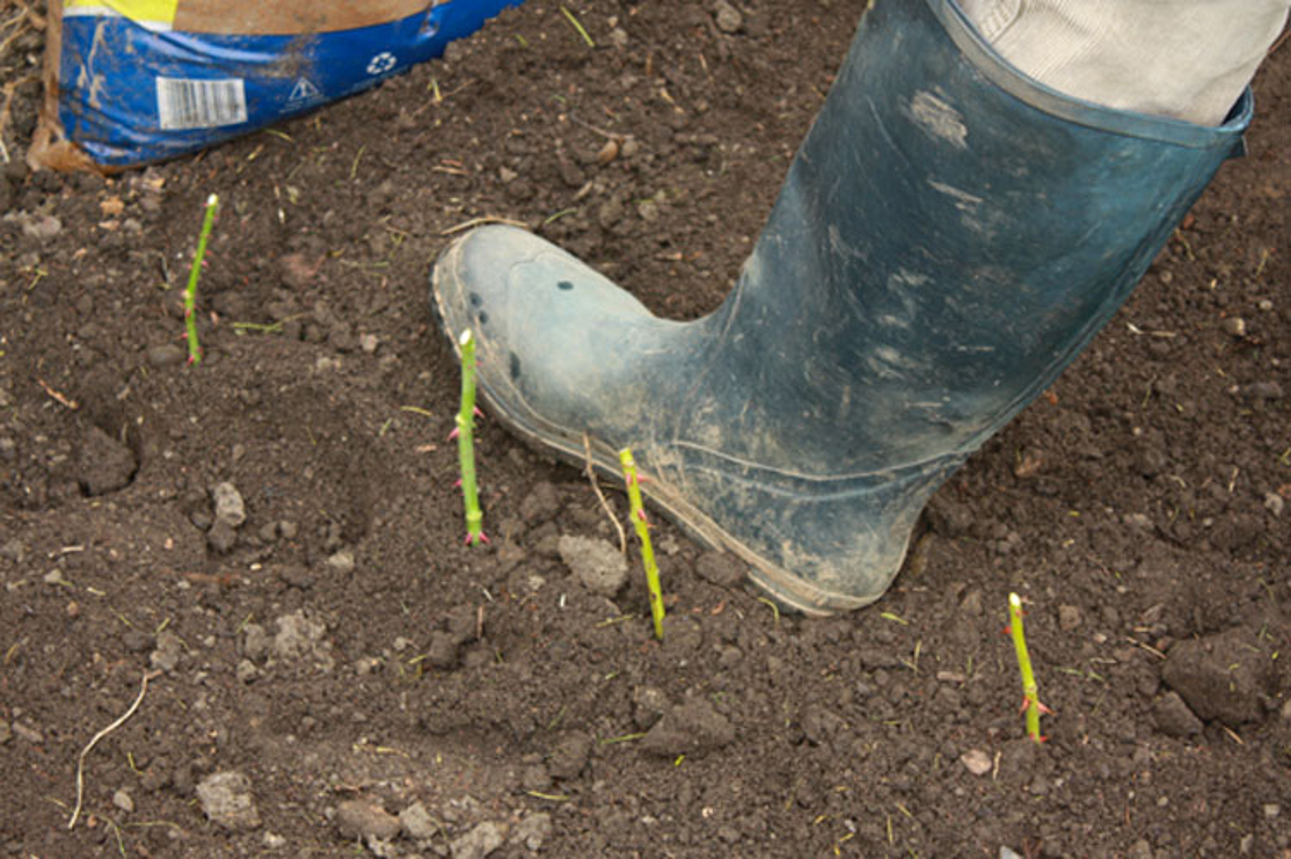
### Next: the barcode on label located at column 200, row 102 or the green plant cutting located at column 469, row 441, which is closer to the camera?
the green plant cutting

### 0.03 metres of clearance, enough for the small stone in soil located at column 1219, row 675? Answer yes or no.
no

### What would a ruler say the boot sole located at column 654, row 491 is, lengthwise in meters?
0.284 metres

